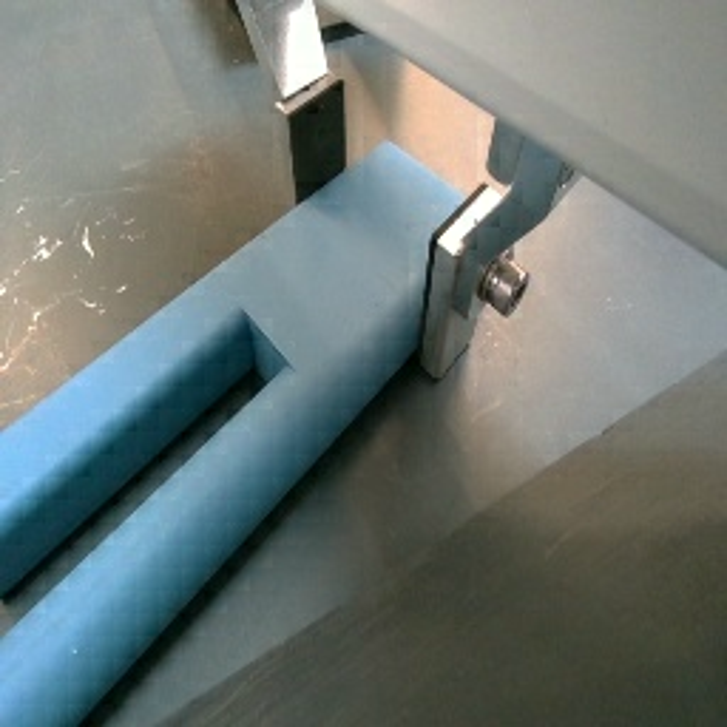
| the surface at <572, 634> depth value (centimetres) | 7.3 |
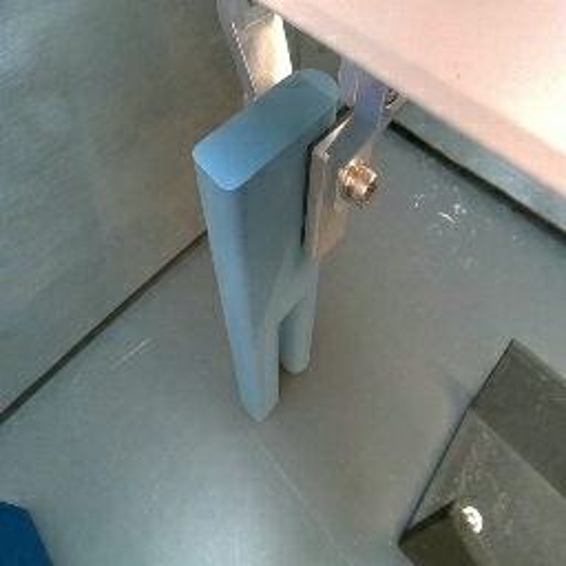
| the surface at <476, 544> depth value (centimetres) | 12.8 |
